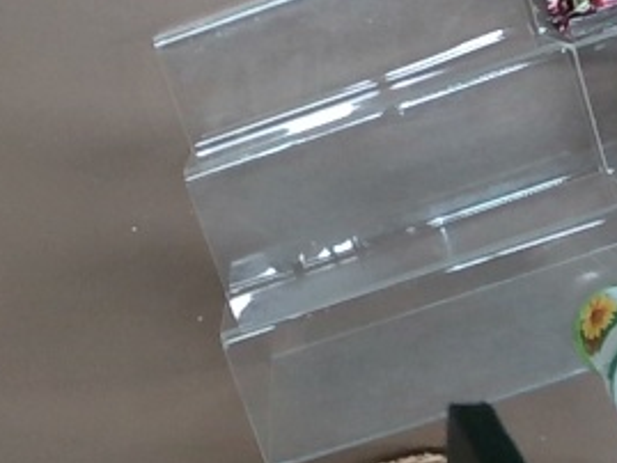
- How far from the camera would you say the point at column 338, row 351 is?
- About 56.9 cm.
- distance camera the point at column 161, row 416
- About 65.0 cm.
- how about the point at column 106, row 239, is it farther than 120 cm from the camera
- No.
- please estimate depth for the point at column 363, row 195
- About 60.5 cm.
